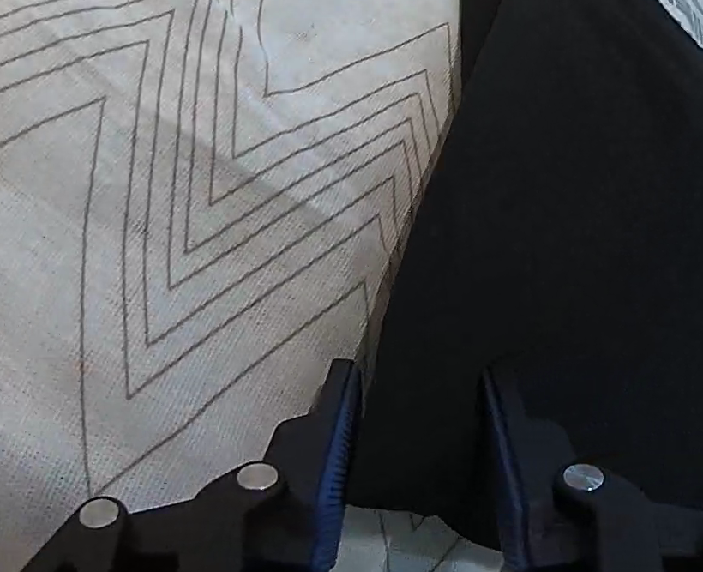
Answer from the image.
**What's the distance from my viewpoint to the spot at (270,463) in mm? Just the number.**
87

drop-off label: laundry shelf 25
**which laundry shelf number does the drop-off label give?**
the label says laundry shelf 25.

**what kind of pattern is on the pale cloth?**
thin dark zigzag lines

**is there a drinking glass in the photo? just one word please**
no

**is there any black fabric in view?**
yes, there's a piece of black fabric on the right side.

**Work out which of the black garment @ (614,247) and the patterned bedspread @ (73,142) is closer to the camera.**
patterned bedspread

